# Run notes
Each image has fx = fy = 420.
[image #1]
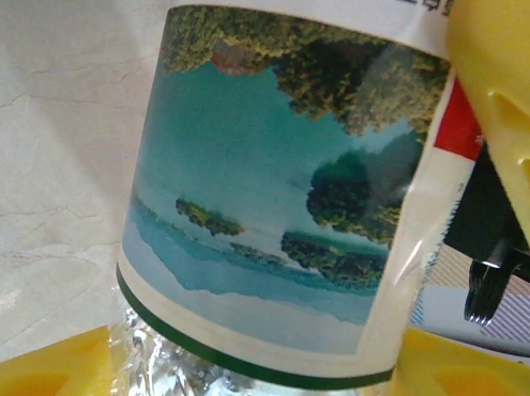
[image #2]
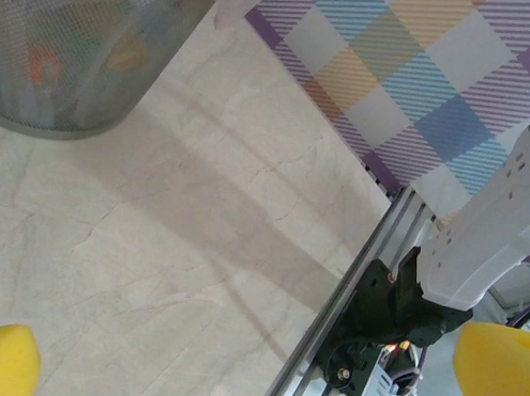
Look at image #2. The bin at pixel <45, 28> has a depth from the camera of 287 mm.
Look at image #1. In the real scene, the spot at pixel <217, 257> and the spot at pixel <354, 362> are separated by 26 mm, point to point.
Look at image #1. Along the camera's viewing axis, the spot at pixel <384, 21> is 52 mm out.
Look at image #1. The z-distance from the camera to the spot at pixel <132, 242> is 69 mm.
